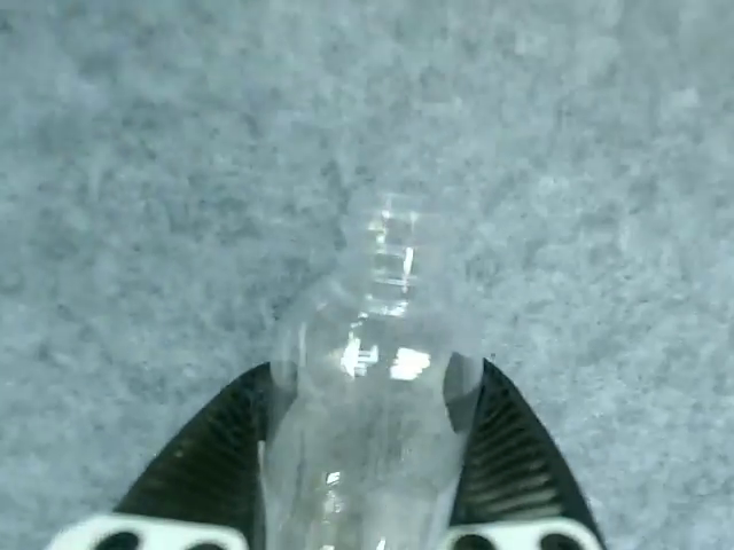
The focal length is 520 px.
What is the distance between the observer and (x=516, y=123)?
11.4 centimetres

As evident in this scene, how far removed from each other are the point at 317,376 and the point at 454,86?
70 mm

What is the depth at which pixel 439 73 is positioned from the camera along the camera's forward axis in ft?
0.361

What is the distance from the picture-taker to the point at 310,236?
0.119 metres

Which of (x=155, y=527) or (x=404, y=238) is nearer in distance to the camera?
(x=155, y=527)

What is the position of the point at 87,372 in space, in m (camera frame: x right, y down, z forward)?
(-0.072, 0.024, 0.128)

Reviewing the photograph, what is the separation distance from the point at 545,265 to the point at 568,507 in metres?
0.058

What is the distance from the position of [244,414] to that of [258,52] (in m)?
0.073

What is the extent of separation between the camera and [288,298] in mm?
122

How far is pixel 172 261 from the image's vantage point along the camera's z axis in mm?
120

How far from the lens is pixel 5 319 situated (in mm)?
123

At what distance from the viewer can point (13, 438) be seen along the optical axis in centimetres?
13.3

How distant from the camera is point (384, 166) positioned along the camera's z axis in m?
0.115

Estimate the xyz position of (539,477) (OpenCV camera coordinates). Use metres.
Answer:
(0.027, 0.034, 0.088)

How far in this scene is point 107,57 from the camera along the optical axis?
0.351 ft

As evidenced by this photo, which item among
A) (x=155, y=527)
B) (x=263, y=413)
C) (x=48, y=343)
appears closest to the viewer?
(x=155, y=527)

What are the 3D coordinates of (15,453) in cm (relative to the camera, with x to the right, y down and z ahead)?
(-9.5, 4.6, 13.4)

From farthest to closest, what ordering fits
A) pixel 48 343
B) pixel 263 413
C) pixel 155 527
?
pixel 48 343 → pixel 263 413 → pixel 155 527

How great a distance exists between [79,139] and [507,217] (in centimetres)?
9.6

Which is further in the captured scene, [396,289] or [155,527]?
[396,289]

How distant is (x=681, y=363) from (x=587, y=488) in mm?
43

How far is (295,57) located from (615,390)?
0.112 metres

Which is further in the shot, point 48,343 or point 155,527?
point 48,343
